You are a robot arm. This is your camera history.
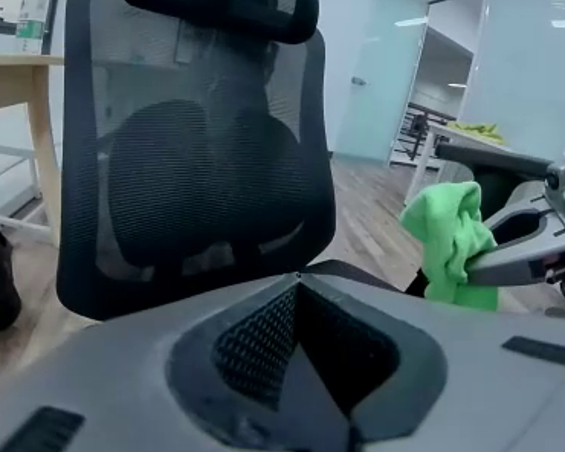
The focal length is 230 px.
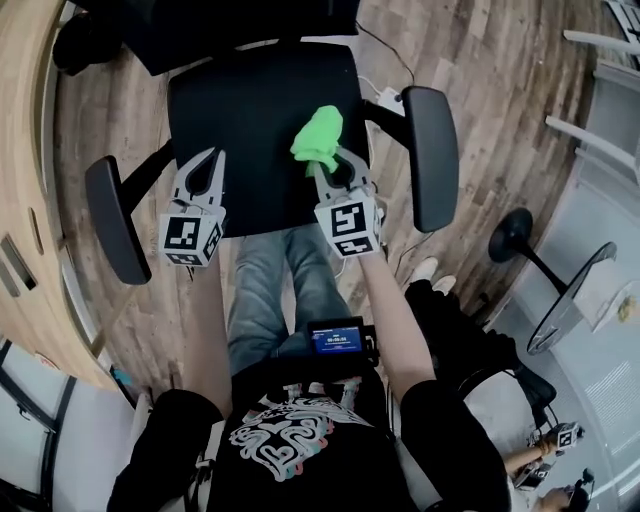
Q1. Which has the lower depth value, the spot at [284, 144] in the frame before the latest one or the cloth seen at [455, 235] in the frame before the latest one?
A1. The cloth seen at [455, 235] in the frame before the latest one.

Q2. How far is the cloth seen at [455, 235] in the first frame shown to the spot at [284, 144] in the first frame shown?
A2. 12.3 inches.

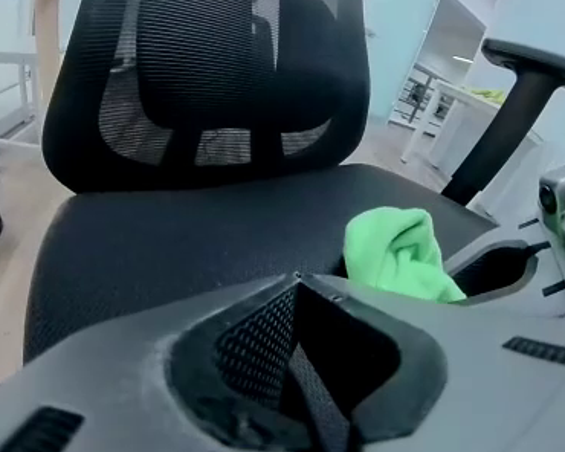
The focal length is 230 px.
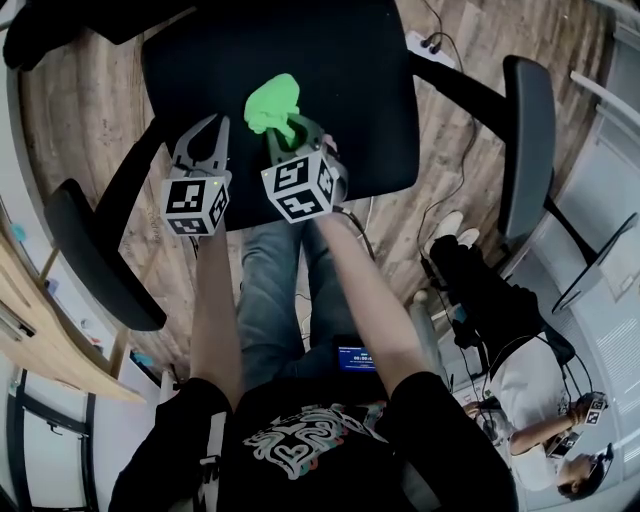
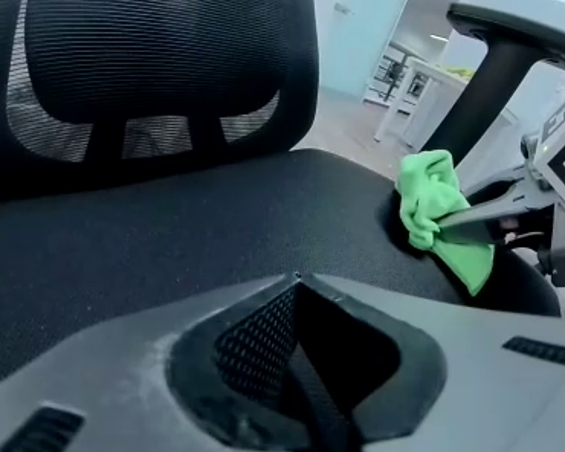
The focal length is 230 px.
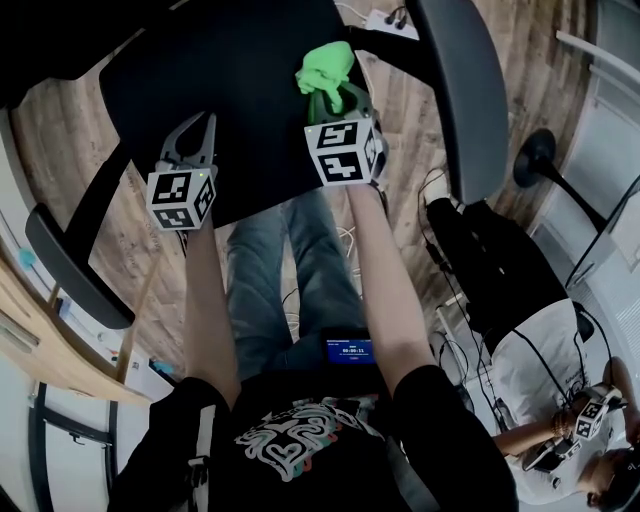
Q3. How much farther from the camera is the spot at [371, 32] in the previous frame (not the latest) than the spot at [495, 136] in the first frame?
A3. 28.8 inches.

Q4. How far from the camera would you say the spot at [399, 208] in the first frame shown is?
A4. 72.7 inches.

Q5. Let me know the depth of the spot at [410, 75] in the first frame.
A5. 86.4 inches.

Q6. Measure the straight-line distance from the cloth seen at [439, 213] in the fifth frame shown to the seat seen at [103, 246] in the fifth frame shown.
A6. 11.7 inches.

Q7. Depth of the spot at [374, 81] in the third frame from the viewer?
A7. 88.0 inches.

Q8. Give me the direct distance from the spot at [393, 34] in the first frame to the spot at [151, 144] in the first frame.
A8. 116.4 inches.

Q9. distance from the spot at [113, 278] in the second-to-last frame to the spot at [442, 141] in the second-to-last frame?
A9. 15.1 inches.

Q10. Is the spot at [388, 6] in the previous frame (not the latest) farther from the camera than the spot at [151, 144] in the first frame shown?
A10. Yes.

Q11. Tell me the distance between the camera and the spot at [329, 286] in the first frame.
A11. 4.1 inches.

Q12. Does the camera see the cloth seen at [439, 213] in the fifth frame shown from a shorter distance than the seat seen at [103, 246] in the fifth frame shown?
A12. No.

